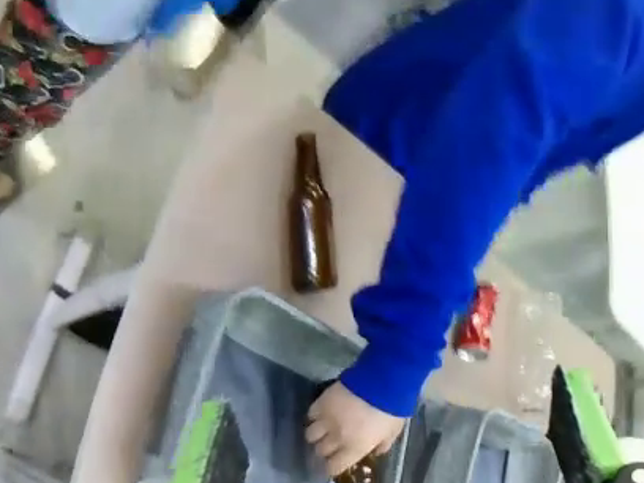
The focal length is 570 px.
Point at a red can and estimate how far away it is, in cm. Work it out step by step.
Pixel: (472, 329)
Opposite edges: (468, 361), (480, 282)
Span in pixels = √((480 - 468)² + (361 - 282)²) = 80 px
Real span ≈ 12.8 cm
Depth = focal length · real span / span in pixels = 570 · 12.8 / 80 = 91.2 cm
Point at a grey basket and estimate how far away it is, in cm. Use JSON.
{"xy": [256, 352], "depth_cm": 61.8}
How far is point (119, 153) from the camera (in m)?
1.48
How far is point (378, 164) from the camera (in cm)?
84.6
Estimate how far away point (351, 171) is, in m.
0.80
